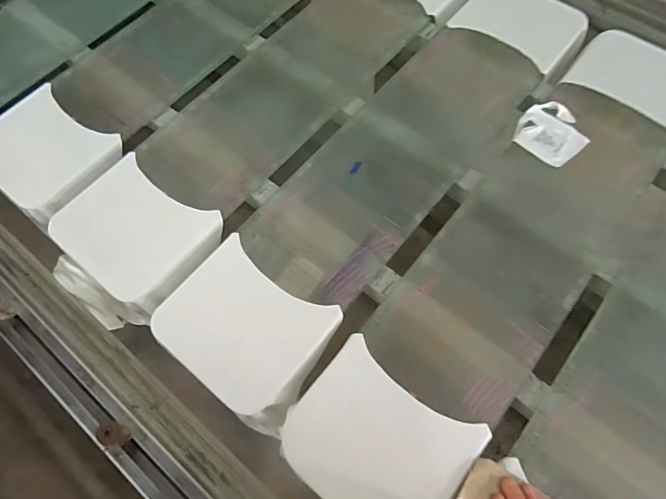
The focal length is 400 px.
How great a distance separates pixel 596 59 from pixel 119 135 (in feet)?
2.662

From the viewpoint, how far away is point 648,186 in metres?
0.628

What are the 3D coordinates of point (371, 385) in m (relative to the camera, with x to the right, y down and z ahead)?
(0.047, 0.170, 0.484)

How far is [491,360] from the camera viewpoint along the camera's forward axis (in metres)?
0.499

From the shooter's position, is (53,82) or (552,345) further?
(53,82)

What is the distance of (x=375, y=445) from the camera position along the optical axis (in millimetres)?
461

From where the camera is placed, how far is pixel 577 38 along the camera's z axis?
2.514 ft

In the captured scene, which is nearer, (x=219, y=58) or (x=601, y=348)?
(x=601, y=348)

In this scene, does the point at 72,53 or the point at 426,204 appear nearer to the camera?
the point at 426,204

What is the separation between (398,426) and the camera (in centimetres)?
46.6

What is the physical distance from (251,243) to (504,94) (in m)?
0.487

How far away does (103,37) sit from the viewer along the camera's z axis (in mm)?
747

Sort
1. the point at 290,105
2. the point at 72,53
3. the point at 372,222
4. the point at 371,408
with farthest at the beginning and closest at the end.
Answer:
the point at 72,53
the point at 290,105
the point at 372,222
the point at 371,408

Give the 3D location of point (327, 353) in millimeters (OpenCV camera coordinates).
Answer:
(-9, 137, 513)

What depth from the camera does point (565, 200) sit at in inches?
23.89

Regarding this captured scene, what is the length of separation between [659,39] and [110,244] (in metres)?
1.012

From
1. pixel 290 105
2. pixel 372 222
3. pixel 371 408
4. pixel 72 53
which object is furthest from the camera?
pixel 72 53

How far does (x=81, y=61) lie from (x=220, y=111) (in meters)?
0.297

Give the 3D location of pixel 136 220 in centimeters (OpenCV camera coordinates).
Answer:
(-28.9, -4.2, 57.6)

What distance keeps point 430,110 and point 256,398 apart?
0.518 meters

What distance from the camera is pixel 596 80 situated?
27.46 inches

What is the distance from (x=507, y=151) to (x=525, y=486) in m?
0.472

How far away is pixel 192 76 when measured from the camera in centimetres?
71.3
